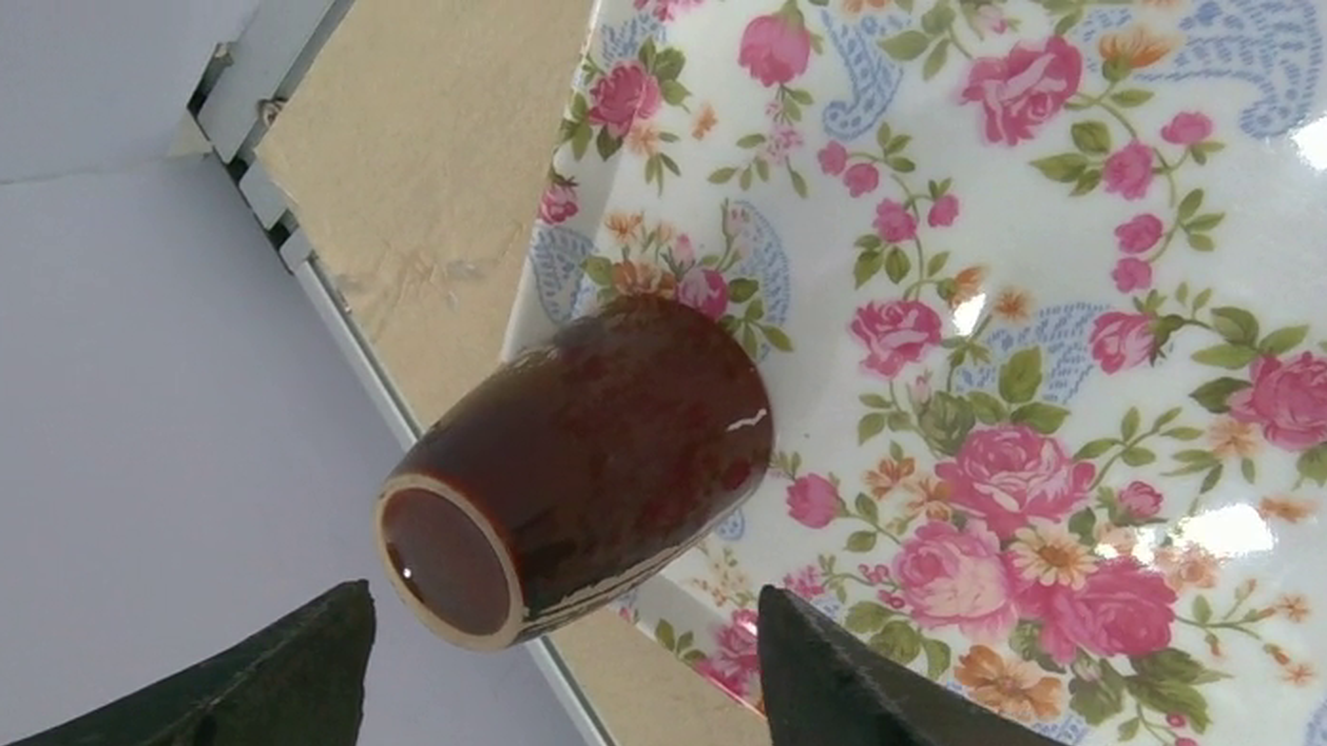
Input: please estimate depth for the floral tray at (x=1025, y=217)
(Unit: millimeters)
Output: 160 mm.
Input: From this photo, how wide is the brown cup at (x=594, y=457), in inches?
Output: 2.2 in.
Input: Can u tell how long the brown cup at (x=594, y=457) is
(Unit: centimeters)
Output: 10.0 cm.
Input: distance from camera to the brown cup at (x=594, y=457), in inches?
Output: 6.7 in.
